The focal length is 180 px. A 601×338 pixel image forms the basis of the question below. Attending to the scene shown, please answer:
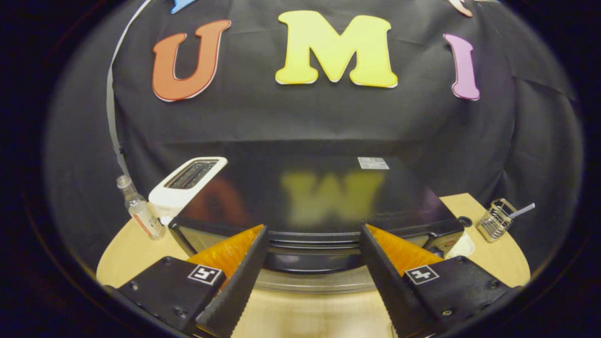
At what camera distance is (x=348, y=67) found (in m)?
0.415

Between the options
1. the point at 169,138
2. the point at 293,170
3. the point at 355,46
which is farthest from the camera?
the point at 169,138

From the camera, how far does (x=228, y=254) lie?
0.329 feet

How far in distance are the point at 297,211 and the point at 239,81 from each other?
447 millimetres

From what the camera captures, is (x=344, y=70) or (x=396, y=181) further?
(x=344, y=70)

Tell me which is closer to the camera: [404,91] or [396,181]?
[396,181]

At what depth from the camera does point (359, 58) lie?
40.1cm

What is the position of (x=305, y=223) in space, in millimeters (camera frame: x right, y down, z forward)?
(4, 60, 169)

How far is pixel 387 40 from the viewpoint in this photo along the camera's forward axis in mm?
362

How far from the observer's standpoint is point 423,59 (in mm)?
367

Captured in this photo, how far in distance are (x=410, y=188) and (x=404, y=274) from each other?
17.8cm

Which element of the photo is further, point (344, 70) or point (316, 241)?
point (344, 70)

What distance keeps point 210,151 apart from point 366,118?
1.578ft

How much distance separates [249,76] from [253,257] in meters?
0.498

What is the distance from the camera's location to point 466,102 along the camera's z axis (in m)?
0.396

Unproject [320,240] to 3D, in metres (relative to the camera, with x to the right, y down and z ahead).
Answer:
(0.016, 0.072, 0.147)

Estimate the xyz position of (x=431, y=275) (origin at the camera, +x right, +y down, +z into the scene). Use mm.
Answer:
(61, 62, 55)

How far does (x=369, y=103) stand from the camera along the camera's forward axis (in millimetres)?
454

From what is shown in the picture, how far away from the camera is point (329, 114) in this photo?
0.475 metres

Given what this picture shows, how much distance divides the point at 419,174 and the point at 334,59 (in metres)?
0.516

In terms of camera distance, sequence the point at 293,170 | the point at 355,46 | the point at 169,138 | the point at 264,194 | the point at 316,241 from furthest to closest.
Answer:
the point at 169,138
the point at 355,46
the point at 293,170
the point at 264,194
the point at 316,241

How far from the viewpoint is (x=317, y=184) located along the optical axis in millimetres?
240

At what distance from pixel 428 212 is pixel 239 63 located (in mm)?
570
